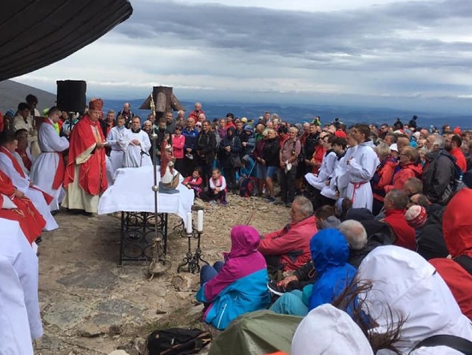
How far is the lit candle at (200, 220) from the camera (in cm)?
625.4
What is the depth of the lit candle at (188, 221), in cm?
632.8
